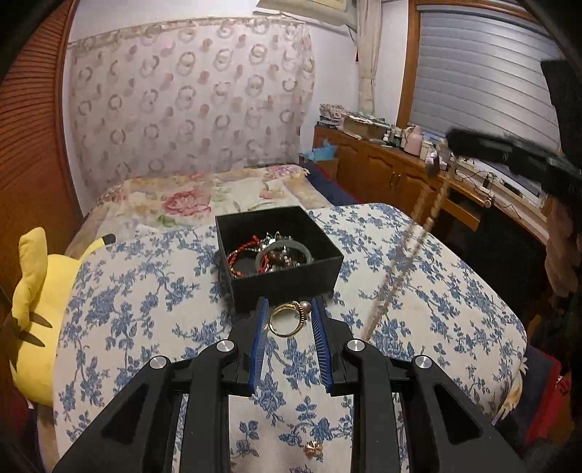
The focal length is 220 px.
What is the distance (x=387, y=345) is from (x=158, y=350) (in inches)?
9.86

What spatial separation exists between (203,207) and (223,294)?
835 millimetres

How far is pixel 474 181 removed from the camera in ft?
3.758

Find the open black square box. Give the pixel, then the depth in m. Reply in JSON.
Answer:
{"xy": [287, 289], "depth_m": 0.247}

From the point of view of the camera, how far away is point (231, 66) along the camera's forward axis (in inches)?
56.21

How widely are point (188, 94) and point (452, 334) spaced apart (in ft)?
7.072

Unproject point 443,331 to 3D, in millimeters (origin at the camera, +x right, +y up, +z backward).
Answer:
(203, -112, -232)

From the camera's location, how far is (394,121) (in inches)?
66.68

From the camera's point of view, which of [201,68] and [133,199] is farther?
[201,68]

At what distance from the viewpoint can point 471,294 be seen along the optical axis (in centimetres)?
29.0

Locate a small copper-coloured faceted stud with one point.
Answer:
[313, 448]

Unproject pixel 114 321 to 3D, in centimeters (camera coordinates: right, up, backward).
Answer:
(-21.6, -9.0, -19.9)

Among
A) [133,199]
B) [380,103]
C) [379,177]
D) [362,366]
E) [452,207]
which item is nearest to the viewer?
[362,366]

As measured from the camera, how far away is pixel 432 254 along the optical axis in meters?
0.372

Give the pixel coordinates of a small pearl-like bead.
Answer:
(305, 307)

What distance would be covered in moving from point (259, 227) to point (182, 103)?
73.33 inches

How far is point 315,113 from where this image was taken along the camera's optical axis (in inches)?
80.74

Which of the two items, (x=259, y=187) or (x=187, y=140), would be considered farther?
(x=187, y=140)

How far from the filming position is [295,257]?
30.5 centimetres

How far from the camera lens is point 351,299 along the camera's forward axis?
274 millimetres
